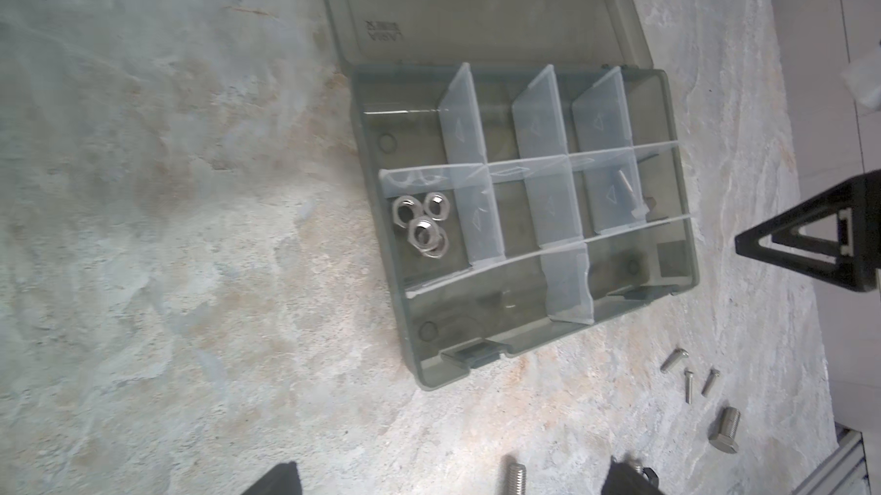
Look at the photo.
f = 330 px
Operator: Reading the image from left to right, which do you come to first, the thin pin-like screw near (678, 355) or the nut near (405, 208)?
Robot: The nut
Operator: If you rotated this photo by 180 degrees, would the nut near (405, 208) be the lower of the two, compared with the thin pin-like screw near (678, 355)?
Robot: Yes
Operator: A laser rangefinder at the camera fires one pulse that strikes both the nut near (405, 208) and the thin pin-like screw near (678, 355). Does the reflection off the nut near (405, 208) come back earlier?
Robot: Yes
Operator: As the camera sees it, on which side, right or left, is the thin pin-like screw near (678, 355) free to be touched without a sideways swipe also catching the nut near (405, 208)?
Robot: Right
